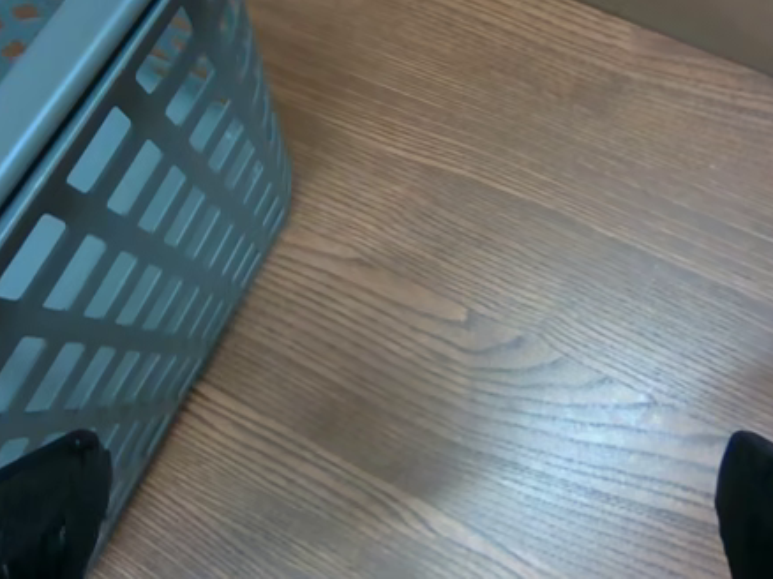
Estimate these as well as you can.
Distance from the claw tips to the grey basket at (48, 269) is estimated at 12.5 cm.
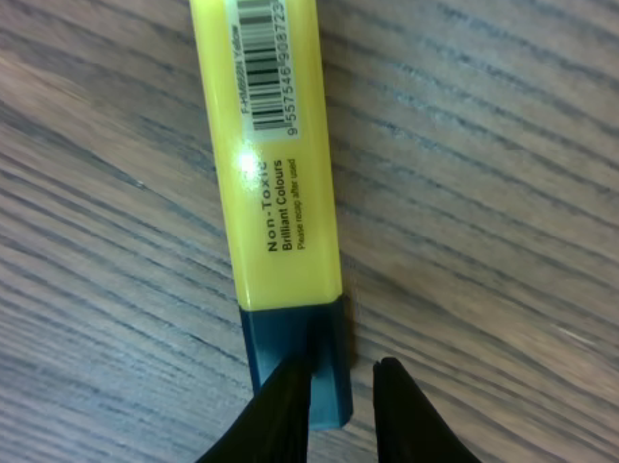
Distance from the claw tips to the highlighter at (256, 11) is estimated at 7.6 cm.
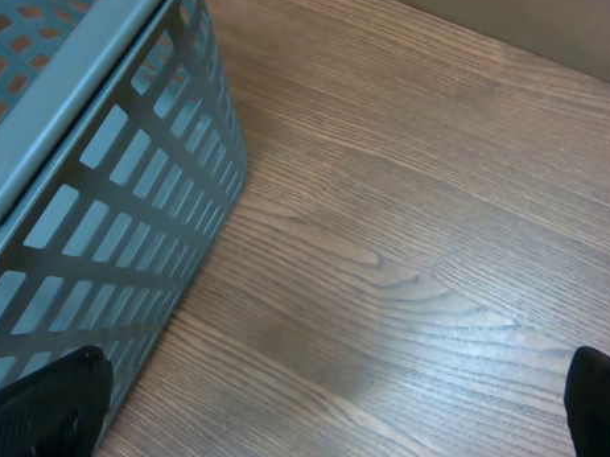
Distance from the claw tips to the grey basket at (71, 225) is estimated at 12.8 cm.
